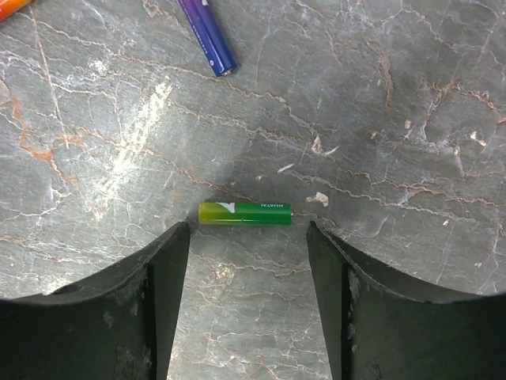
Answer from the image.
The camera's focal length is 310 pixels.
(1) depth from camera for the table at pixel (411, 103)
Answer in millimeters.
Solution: about 138 millimeters
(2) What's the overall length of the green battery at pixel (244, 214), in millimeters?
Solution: about 44 millimeters
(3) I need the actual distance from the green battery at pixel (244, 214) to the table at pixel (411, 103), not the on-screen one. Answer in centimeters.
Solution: about 9.0 centimeters
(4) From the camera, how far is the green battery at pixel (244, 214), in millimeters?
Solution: about 144 millimeters
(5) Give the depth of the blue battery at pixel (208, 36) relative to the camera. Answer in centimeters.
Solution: about 12.4 centimeters
